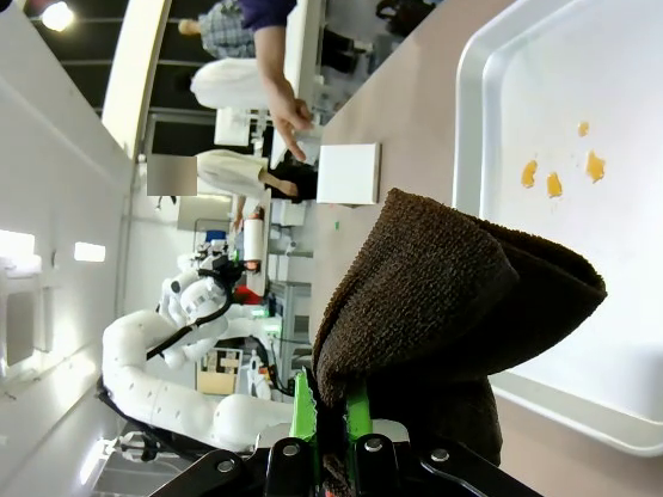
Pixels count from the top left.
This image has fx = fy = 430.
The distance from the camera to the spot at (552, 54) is 0.33 meters.
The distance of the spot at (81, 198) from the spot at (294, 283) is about 2.54 meters.
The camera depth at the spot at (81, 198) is 3.70 meters.
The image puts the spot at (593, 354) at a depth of 0.28 meters.
